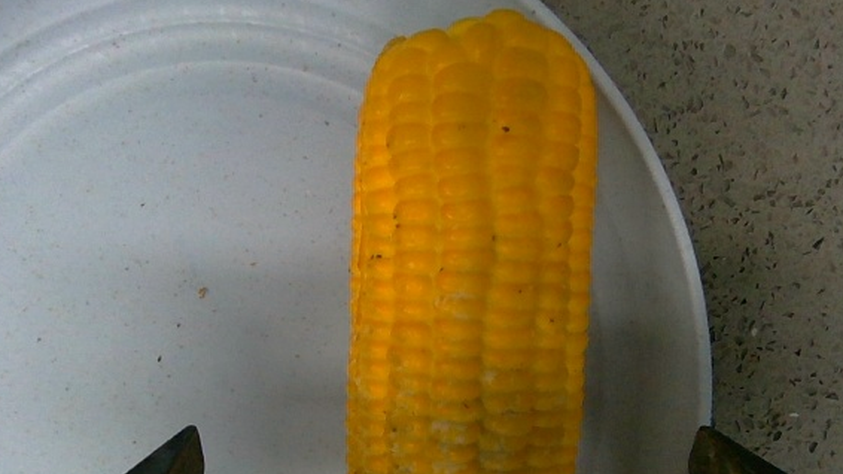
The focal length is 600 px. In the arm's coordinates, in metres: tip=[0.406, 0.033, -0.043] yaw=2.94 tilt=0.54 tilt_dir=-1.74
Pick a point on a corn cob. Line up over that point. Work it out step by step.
Corn cob: pixel (472, 331)
Where the gripper would land: (430, 437)
Error right in the picture ≈ 0.006 m
Error up in the picture ≈ 0.019 m
Picture right, in the arm's axes = (cos(yaw), sin(yaw)) = (cos(2.94), sin(2.94)) = (-0.980, 0.200)
Picture up, in the arm's axes = (-sin(yaw), cos(yaw)) = (-0.200, -0.980)
Move = error right · picture right + error up · picture up = 0.006 · (-0.980, 0.200) + 0.019 · (-0.200, -0.980) = (-0.010, -0.017) m
New position = tip + move = (0.406, 0.033) + (-0.010, -0.017) = (0.396, 0.016) m
Length of the move = √((-0.010)² + (-0.017)²) = 0.01972 m
Already lined up (within 0.02 m)? 0.01972 < 0.02, so yes
